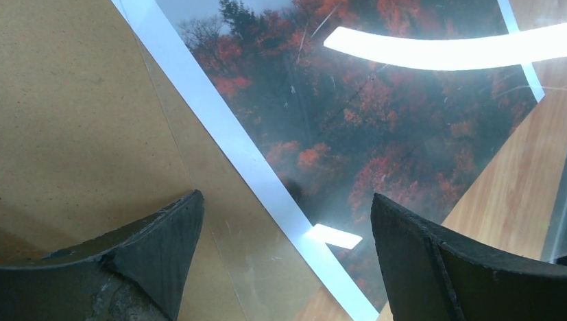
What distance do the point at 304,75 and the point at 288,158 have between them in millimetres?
50

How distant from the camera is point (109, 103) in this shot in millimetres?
133

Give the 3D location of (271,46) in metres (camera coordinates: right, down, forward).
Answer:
(-0.007, -0.063, 0.165)

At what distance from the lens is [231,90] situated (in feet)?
0.514

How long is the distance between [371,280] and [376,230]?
82 millimetres

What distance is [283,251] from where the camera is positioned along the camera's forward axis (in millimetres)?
173

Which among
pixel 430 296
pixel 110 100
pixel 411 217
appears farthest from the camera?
pixel 110 100

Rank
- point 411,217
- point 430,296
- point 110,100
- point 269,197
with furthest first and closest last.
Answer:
point 269,197 > point 110,100 > point 411,217 > point 430,296

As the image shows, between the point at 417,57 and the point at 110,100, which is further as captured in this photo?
the point at 417,57

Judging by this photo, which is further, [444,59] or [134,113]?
[444,59]

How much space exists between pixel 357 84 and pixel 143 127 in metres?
0.130

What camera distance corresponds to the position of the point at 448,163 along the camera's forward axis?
234 millimetres

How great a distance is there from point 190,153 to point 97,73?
53mm

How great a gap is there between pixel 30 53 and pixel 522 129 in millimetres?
368

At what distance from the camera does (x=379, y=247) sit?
134 mm

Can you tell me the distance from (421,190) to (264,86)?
14.3 centimetres

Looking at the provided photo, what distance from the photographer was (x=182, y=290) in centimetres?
12.1

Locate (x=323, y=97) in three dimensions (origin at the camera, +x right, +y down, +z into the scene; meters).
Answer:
(0.025, -0.038, 0.182)

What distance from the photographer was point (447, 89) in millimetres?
231

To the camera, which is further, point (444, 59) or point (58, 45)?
point (444, 59)

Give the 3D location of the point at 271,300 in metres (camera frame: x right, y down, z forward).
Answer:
(-0.007, 0.081, 0.171)

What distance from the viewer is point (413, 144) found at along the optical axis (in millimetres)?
216

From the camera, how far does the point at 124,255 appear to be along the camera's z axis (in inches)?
3.07
